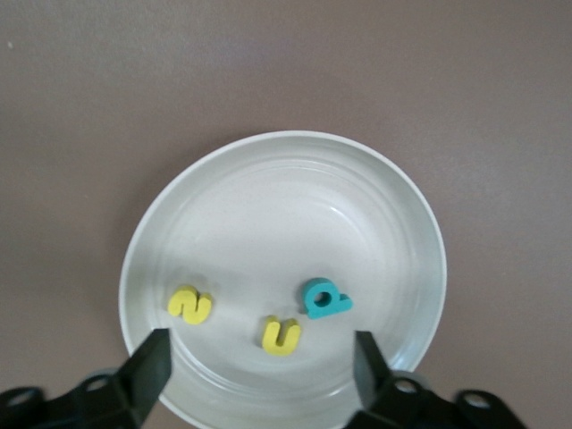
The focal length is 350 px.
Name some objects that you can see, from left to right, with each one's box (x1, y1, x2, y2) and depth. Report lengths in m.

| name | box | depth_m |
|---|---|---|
| white plate | [120, 131, 446, 429] | 0.214 |
| yellow letter | [168, 286, 213, 324] | 0.213 |
| yellow letter | [262, 315, 301, 356] | 0.225 |
| blue letter | [302, 278, 352, 319] | 0.231 |

